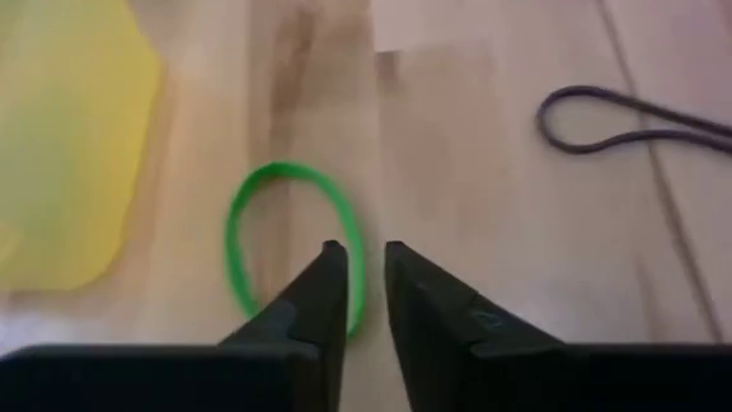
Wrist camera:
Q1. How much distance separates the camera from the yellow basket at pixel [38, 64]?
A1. 11.7 cm

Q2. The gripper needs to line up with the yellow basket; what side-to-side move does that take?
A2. left by 9.3 cm

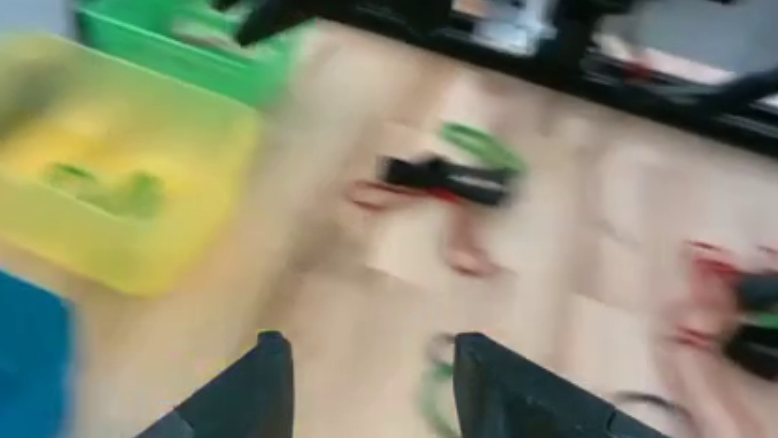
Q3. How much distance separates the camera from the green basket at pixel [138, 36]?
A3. 44.8 cm

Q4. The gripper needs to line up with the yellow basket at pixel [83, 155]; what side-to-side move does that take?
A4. left by 17.6 cm

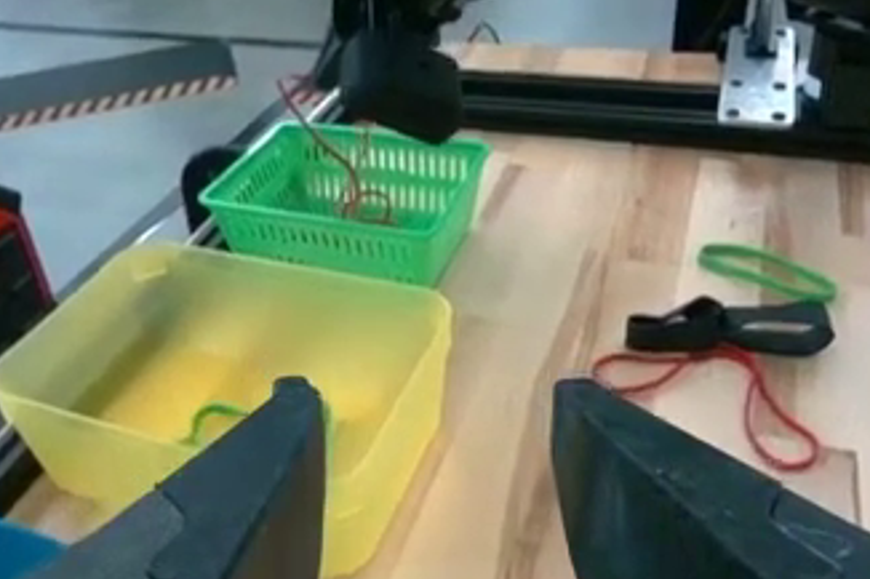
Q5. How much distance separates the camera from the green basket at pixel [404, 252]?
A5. 48.2 cm

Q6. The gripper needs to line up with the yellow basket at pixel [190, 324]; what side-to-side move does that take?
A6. left by 10.7 cm

